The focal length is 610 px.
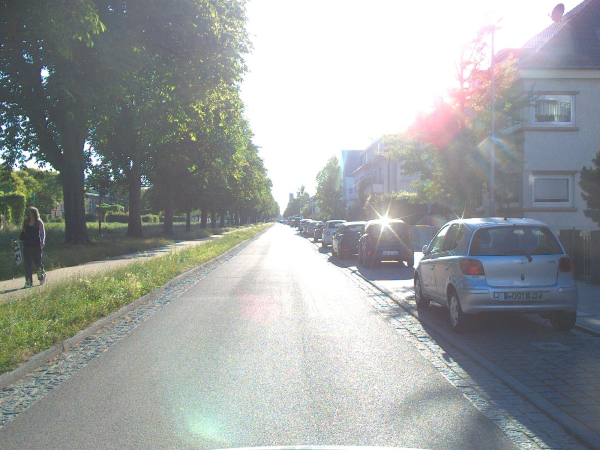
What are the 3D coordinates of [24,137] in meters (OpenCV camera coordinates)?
(-10.81, -3.27, 23.72)

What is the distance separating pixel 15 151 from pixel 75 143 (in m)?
4.11

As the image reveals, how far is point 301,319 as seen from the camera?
9007 mm

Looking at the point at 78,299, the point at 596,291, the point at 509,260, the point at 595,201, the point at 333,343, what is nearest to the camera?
the point at 333,343

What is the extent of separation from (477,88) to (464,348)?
56.1 feet

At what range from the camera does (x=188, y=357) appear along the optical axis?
660 cm

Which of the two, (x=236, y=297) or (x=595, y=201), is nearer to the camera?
(x=236, y=297)

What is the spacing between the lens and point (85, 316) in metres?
8.62

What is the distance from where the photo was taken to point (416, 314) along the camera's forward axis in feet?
32.2

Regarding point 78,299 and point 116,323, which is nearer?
point 116,323

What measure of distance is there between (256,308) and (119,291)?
2690 millimetres

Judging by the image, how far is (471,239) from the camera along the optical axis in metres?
8.23

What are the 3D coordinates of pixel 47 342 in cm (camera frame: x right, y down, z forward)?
(-292, 130, 697)

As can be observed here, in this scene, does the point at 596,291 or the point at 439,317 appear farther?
the point at 596,291

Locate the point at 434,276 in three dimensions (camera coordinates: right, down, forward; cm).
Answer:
(215, 79, 973)

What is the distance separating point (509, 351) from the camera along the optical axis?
7.12 m

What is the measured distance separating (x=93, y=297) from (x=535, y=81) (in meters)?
20.1

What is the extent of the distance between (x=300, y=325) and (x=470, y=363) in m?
2.76

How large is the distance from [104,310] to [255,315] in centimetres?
230

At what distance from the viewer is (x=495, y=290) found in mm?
7903

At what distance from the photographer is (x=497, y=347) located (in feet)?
23.9

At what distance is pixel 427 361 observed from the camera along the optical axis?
6.56 metres

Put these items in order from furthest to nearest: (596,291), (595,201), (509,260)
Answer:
(595,201)
(596,291)
(509,260)
